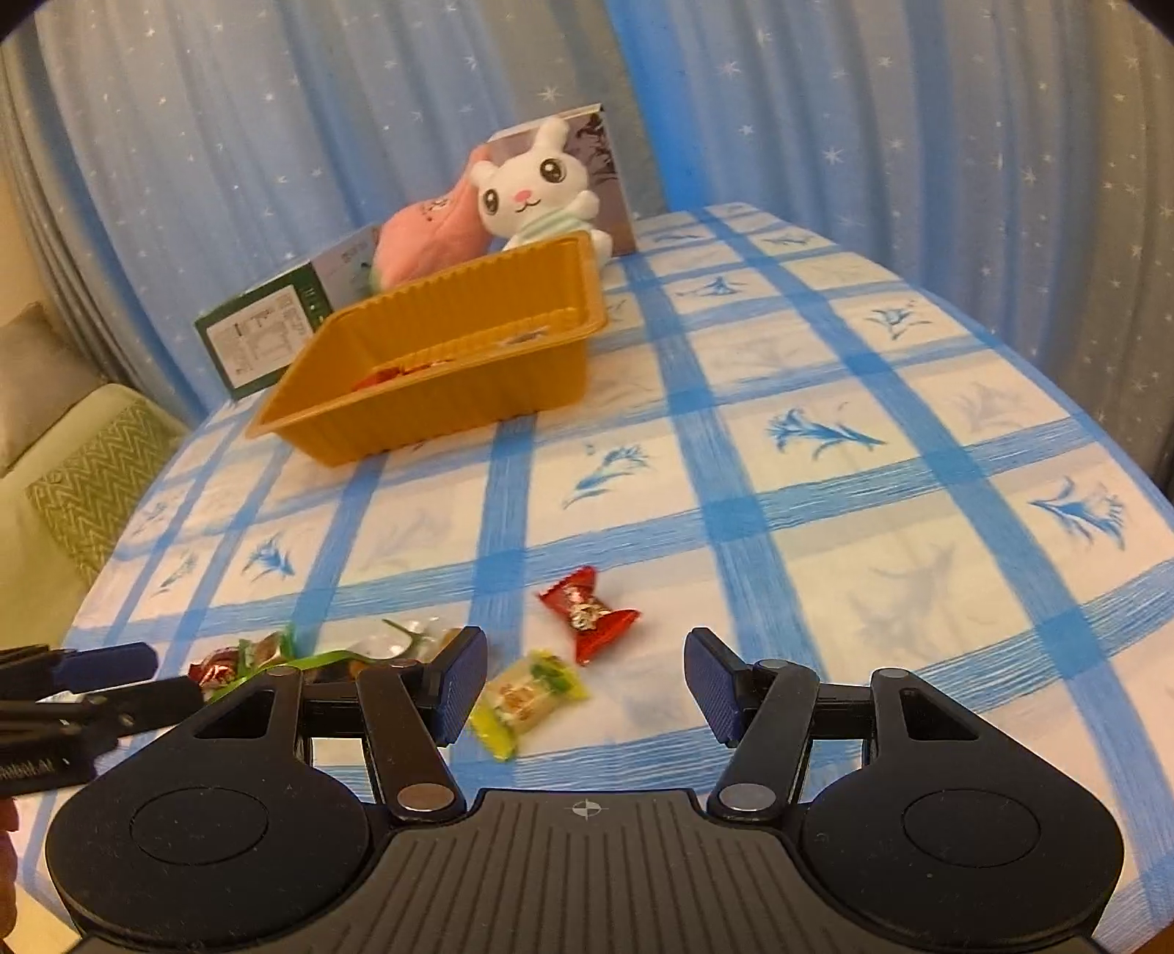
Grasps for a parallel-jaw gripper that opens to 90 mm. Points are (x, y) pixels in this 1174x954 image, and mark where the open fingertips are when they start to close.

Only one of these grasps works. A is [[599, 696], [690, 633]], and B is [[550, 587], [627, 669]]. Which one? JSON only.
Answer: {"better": "B", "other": "misses"}

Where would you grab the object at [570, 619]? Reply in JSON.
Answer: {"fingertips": [[547, 647], [640, 591]]}

